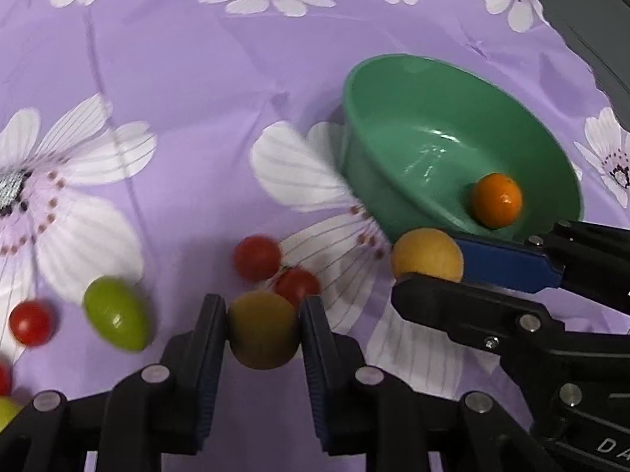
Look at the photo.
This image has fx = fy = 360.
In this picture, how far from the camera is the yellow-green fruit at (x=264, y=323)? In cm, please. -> Roughly 10.8 cm.
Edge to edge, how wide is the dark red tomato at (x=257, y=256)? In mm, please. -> Roughly 28 mm.
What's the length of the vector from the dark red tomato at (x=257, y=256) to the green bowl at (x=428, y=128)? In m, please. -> Roughly 0.220 m.
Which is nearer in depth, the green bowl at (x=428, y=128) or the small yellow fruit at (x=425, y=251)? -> The small yellow fruit.
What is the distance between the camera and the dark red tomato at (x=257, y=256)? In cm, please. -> Roughly 21.1 cm.
